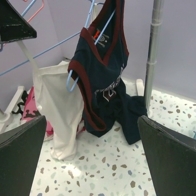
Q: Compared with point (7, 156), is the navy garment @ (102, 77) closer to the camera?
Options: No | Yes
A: No
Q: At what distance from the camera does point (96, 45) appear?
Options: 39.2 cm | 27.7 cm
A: 39.2 cm
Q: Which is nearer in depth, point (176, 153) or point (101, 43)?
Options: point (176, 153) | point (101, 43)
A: point (176, 153)
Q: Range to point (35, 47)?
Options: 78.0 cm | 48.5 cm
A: 78.0 cm
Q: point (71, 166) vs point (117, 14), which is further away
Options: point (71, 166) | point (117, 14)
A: point (71, 166)
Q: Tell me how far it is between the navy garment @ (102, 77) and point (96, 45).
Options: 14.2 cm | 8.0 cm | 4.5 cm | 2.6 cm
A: 8.0 cm
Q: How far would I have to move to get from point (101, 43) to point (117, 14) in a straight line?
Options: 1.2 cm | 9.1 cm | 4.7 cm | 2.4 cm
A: 9.1 cm
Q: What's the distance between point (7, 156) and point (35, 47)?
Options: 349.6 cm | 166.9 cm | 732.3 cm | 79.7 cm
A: 79.7 cm
